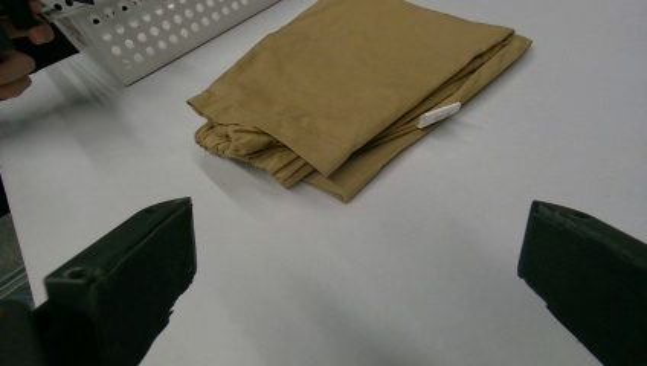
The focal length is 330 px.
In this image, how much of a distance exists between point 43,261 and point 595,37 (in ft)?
1.470

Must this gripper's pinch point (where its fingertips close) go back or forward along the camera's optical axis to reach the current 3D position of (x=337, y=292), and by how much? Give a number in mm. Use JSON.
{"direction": "forward", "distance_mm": 59}

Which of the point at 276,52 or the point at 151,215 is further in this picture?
the point at 276,52

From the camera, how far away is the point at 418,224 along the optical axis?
0.615ft

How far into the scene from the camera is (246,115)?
0.763 feet

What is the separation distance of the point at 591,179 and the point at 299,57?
228 millimetres

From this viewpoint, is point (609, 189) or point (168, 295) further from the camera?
point (609, 189)

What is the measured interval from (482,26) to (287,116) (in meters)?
0.180

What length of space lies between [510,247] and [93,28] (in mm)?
400

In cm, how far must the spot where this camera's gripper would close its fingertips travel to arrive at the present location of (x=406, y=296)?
7.7

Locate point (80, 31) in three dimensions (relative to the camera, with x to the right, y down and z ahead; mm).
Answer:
(-235, -147, 319)

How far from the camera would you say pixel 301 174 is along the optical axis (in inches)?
8.50

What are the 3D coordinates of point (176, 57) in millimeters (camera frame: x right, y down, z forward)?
(-174, -149, 391)

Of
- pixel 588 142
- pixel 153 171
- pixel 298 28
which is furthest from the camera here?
pixel 298 28

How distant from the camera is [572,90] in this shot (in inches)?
9.20

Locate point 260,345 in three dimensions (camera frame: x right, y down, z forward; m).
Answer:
(-0.031, 0.079, 0.161)

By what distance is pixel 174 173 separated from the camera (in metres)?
0.258

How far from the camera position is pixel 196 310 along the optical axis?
18.1 centimetres

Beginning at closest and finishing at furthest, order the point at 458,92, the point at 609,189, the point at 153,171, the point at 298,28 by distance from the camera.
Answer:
1. the point at 609,189
2. the point at 458,92
3. the point at 153,171
4. the point at 298,28

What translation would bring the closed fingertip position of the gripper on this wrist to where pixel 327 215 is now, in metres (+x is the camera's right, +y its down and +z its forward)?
(-0.006, 0.014, 0.092)

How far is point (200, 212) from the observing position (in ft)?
0.741

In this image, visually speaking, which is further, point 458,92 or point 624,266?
point 458,92

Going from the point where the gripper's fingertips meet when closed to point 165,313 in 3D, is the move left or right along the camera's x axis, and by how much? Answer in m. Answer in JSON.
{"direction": "left", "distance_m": 0.041}

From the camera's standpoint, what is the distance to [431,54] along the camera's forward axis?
0.262 meters

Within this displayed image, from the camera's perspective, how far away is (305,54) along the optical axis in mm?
293

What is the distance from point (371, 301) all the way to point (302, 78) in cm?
18.3

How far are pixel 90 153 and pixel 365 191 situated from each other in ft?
0.835
